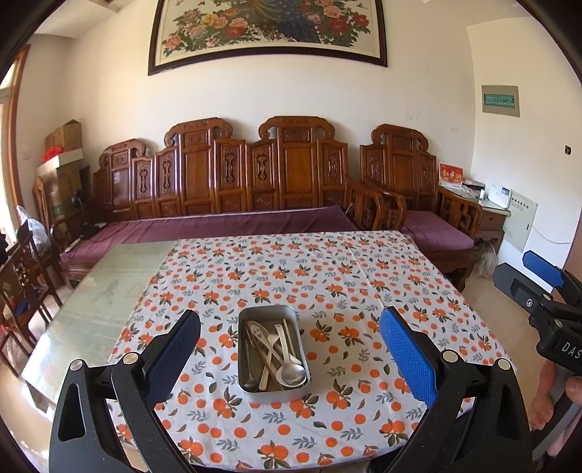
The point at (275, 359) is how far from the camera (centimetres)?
about 40.0 centimetres
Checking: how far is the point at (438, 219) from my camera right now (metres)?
about 1.372 metres
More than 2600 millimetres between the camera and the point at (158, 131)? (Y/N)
N
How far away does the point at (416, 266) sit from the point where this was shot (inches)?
about 27.7 inches
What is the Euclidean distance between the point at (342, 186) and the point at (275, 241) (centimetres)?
about 85.7 centimetres
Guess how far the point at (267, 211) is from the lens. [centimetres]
about 145.4 centimetres
